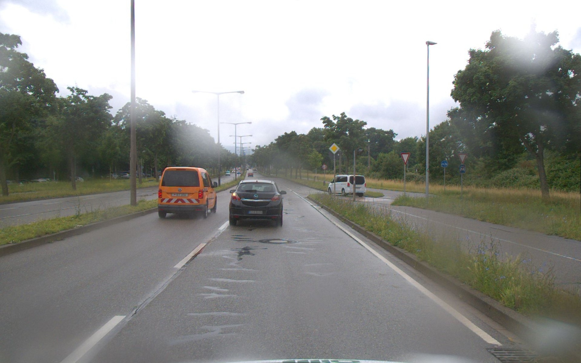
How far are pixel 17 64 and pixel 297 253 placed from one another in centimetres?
3163

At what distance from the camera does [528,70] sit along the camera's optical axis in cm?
3066

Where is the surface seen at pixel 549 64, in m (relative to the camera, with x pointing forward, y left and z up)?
(28.39, -14.80, 6.30)

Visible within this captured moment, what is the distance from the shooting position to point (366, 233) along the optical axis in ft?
44.9

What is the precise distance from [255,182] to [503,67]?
21969mm

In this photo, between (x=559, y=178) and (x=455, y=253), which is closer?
(x=455, y=253)

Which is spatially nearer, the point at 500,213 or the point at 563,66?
the point at 500,213

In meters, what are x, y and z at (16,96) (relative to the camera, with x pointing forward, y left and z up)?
(32.76, 18.66, 5.27)

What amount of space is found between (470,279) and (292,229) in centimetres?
808

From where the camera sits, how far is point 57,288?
21.7 feet

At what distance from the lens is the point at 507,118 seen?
30489 millimetres

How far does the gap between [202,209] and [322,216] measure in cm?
534

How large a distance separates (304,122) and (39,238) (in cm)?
1652

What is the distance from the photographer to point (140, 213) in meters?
18.2

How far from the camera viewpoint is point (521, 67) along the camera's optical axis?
102 ft

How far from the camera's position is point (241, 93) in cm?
5317

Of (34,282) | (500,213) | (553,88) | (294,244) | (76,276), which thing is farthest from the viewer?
(553,88)

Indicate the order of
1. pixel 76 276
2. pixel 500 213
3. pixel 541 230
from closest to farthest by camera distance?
pixel 76 276
pixel 541 230
pixel 500 213

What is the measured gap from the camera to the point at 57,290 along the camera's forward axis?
656cm

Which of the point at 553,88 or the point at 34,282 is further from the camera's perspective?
the point at 553,88

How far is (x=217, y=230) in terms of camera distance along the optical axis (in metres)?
14.2

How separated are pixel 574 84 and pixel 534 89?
5.05m

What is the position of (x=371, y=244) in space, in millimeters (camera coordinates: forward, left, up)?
(11784, -1834, -1513)
